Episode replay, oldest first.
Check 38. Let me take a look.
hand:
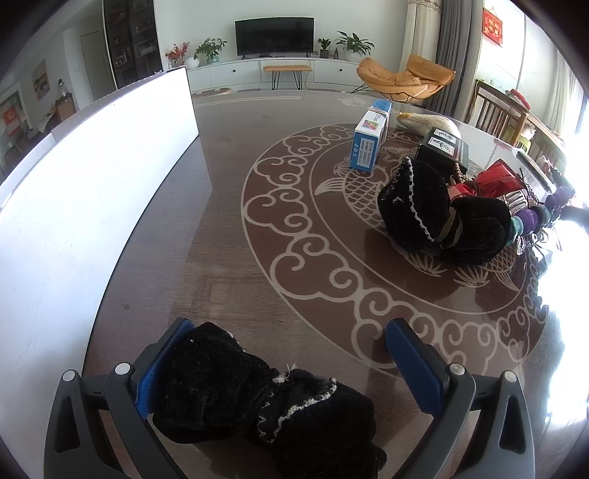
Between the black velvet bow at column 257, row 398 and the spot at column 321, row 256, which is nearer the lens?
The black velvet bow at column 257, row 398
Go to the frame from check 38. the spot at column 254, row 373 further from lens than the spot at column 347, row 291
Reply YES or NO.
NO
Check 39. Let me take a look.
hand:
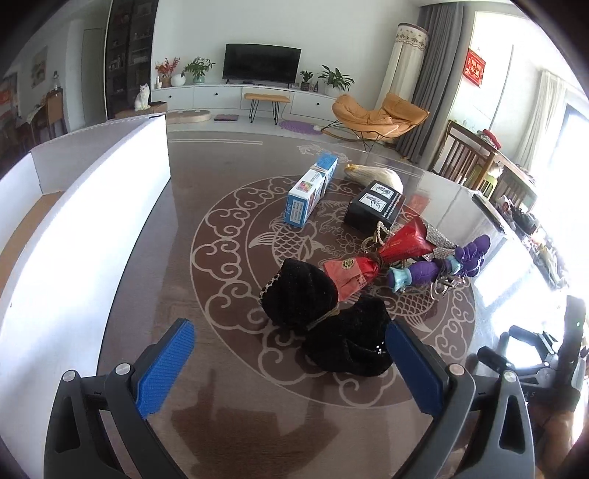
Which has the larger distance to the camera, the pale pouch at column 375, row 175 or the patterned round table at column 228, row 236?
The pale pouch
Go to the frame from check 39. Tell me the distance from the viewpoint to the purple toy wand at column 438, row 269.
18.9 cm
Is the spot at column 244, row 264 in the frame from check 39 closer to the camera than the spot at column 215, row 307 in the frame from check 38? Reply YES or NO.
NO
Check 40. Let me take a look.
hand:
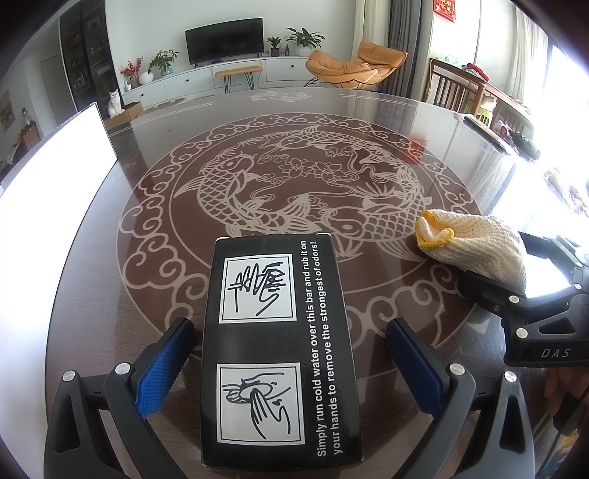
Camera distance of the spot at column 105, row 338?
10.6 cm
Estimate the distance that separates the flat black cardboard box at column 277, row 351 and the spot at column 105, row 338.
12.2 cm
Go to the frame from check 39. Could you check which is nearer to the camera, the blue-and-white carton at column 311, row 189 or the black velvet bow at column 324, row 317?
The black velvet bow
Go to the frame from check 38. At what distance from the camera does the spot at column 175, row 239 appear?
15.2 cm
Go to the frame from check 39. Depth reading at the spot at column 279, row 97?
200.8 cm
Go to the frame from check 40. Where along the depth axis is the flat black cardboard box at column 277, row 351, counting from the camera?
7.7 cm
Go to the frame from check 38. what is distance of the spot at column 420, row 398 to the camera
6.4 cm
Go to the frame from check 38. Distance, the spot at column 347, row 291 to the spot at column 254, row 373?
7.2 cm
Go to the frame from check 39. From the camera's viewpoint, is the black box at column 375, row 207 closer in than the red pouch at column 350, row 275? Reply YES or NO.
NO
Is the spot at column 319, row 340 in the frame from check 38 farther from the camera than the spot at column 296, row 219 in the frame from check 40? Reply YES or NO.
NO
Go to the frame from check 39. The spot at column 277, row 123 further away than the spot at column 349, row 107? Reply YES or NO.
YES
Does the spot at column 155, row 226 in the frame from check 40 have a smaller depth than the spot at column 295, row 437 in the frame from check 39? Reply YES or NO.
NO
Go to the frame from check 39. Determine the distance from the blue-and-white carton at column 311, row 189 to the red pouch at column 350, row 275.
10.4 cm
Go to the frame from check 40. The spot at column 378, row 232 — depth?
15.5 cm
